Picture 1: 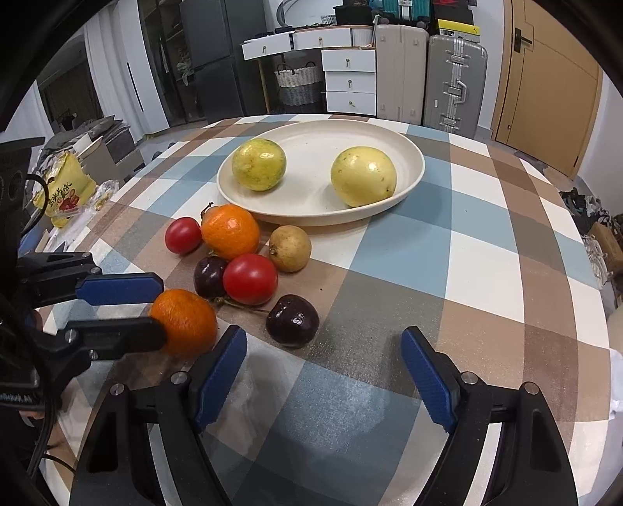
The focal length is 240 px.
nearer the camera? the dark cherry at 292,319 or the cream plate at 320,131 dark cherry
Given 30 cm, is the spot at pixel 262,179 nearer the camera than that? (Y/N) Y
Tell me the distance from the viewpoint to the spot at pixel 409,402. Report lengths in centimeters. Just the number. 10.3
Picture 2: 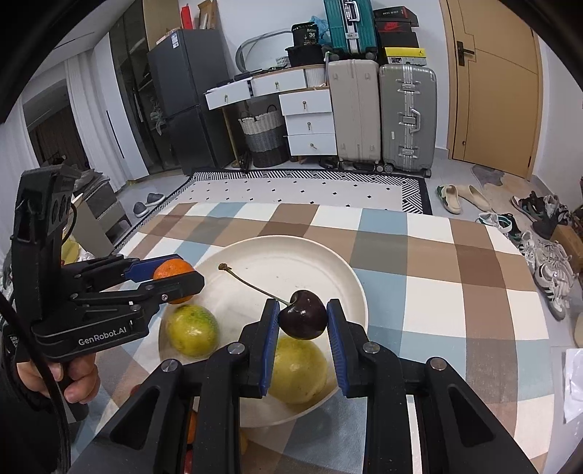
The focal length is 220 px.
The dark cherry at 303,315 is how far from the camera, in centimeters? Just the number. 11.2
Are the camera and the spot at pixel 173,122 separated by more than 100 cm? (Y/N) Y
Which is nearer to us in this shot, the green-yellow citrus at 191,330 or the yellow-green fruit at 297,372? yellow-green fruit
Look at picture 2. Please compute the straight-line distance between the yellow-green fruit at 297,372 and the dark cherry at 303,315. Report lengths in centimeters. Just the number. 4.2
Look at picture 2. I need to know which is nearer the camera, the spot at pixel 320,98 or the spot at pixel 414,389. spot at pixel 414,389
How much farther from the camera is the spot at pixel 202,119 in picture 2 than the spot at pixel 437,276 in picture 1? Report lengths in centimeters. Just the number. 132.7
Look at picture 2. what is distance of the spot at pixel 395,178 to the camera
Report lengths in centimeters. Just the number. 126.8
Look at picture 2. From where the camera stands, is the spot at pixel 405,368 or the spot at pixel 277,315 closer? spot at pixel 405,368
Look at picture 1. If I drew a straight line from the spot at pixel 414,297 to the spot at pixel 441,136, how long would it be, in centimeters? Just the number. 28.9
